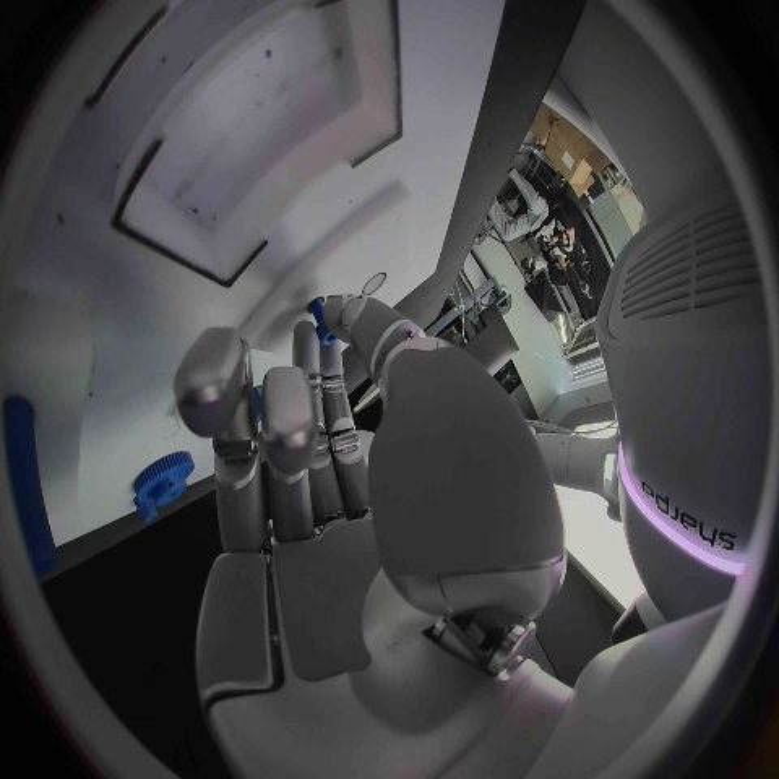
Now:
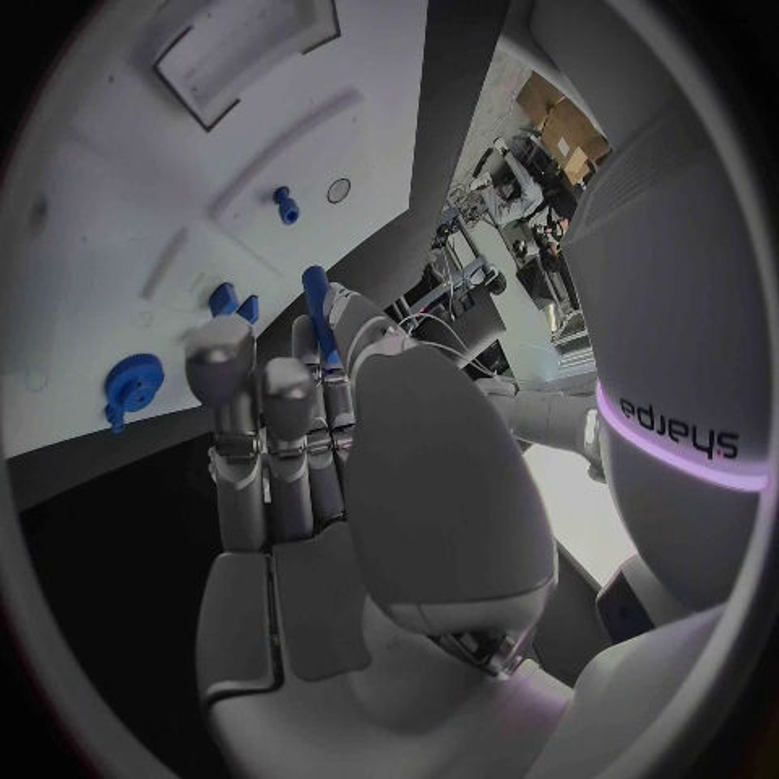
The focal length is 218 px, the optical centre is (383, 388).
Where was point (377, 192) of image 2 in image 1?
[409, 269]
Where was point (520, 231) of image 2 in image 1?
[527, 246]
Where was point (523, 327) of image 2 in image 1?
[534, 341]
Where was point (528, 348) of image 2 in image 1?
[539, 362]
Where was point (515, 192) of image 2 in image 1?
[521, 207]
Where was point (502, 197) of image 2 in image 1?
[508, 213]
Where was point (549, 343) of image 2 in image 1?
[560, 355]
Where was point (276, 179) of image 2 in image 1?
[311, 291]
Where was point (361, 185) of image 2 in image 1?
[395, 269]
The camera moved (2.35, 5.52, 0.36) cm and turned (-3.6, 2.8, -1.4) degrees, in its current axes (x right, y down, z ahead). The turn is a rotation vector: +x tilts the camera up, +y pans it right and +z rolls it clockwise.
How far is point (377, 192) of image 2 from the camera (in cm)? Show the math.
In image 1: (409, 269)
Lens distortion: too large to triangulate
Depth by eye ~ 18.4 cm
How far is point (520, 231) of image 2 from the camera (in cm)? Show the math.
In image 1: (527, 246)
Lens distortion: too large to triangulate
Depth by eye ~ 211.1 cm
